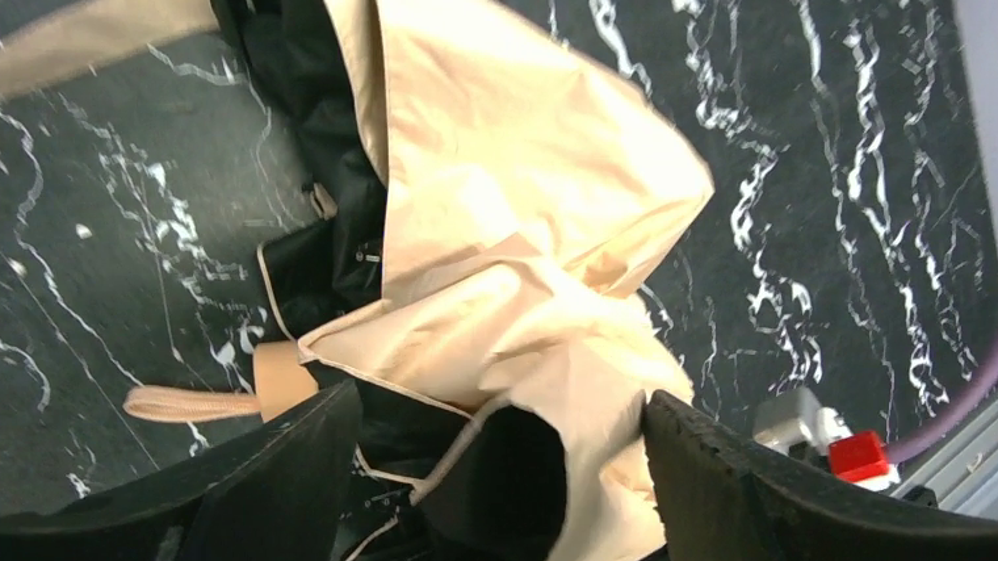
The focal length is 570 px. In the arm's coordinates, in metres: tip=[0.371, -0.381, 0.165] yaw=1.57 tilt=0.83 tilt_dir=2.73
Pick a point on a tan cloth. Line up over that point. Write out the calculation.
Tan cloth: at (549, 183)
Going straight down, the gripper lands at: (491, 385)
Offset right in the picture ≈ 0.042 m
Offset up in the picture ≈ 0.059 m
Picture right, in the arm's axes = (cos(yaw), sin(yaw)) = (cos(1.57), sin(1.57)) = (0.001, 1.000)
Picture up, in the arm's axes = (-sin(yaw), cos(yaw)) = (-1.000, 0.001)
Move = offset right * picture right + offset up * picture up = 0.042 * (0.001, 1.000) + 0.059 * (-1.000, 0.001) = (-0.059, 0.042) m
Goal = tip + move = (0.371, -0.381) + (-0.059, 0.042) = (0.312, -0.339) m
Length of the move = sqrt((-0.059)^2 + 0.042^2) = 0.072 m
Lined up to begin with (within 0.02 m)? 0.072 >= 0.02, so no
